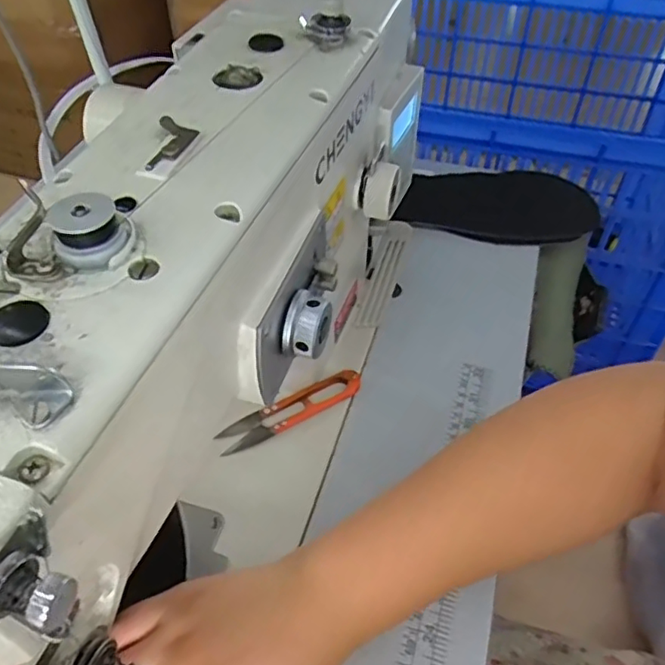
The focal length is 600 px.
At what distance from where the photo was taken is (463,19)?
980 millimetres

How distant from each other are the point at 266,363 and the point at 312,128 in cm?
12.9

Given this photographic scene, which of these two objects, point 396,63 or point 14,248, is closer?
point 14,248

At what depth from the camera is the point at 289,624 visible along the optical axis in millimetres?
290

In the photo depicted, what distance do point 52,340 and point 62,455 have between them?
0.045 metres

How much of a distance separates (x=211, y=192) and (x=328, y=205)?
0.119m

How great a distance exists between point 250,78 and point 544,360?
335 mm

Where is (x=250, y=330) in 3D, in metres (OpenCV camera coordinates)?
(-0.040, -0.001, 0.295)

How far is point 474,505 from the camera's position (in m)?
0.298

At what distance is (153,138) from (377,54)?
0.178 metres

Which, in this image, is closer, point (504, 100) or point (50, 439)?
point (50, 439)

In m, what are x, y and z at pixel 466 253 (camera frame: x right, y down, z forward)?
(0.130, -0.076, 0.581)

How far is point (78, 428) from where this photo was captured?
0.625 feet

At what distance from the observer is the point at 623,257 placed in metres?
0.721

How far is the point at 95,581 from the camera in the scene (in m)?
0.235

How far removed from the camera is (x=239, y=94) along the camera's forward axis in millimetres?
322

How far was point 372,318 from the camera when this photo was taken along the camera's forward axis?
1.409ft

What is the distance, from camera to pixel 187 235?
0.815 feet

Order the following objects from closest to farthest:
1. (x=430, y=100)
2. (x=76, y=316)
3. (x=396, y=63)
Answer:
(x=76, y=316)
(x=396, y=63)
(x=430, y=100)

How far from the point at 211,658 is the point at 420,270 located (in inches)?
15.14

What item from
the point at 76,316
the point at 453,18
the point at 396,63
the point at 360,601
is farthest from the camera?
the point at 453,18

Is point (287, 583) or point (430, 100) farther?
point (430, 100)

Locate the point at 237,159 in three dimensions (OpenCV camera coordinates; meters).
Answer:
(-0.045, -0.083, 0.286)
